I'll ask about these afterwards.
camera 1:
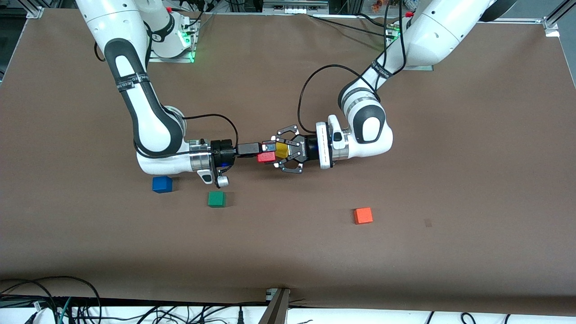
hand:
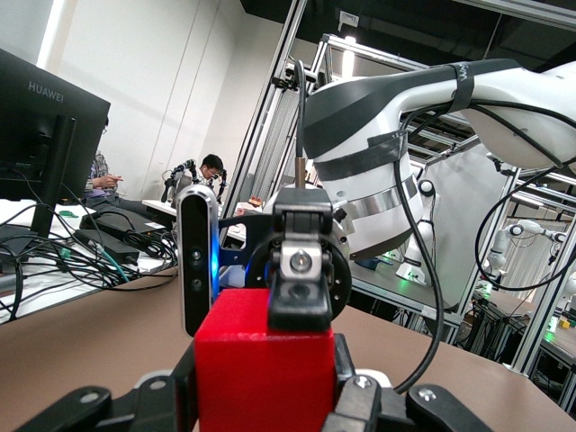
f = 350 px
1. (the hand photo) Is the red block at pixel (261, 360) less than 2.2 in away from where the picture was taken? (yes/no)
No
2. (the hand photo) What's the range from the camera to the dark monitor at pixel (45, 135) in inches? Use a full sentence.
The range from the camera to the dark monitor at pixel (45, 135) is 34.5 in.
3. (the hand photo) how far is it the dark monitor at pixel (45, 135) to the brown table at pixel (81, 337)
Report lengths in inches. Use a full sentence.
The estimated distance from the brown table at pixel (81, 337) to the dark monitor at pixel (45, 135) is 22.6 in.
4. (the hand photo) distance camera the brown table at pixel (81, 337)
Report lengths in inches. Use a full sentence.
The camera sees the brown table at pixel (81, 337) at a depth of 22.7 in.
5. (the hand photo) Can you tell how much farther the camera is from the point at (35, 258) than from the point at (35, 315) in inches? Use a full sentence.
Taking the point at (35, 315) as the reference, the point at (35, 258) is farther away by 8.3 in.
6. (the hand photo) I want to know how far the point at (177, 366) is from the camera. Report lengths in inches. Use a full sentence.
In camera coordinates, the point at (177, 366) has a depth of 5.1 in.
